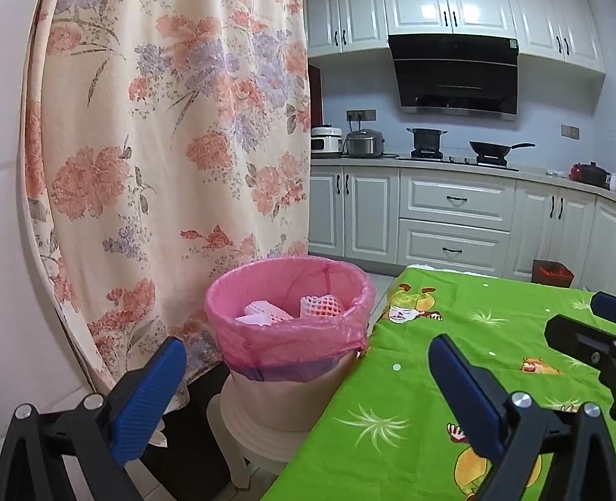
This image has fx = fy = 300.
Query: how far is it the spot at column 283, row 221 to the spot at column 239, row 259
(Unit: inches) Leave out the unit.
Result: 8.4
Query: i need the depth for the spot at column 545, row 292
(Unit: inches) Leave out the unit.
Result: 18.5
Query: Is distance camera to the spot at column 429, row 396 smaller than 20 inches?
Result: yes
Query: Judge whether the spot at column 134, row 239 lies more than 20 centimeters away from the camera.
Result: yes
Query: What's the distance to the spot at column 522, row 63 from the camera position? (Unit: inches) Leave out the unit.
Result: 56.7
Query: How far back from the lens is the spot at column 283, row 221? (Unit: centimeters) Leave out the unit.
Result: 72.6
